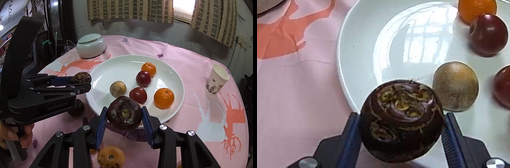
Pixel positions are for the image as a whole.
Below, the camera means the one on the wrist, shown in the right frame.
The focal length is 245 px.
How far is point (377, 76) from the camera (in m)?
0.21
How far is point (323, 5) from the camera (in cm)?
28.0
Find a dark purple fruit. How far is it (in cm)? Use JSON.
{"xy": [400, 119], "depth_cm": 10.6}
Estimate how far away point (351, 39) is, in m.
0.22
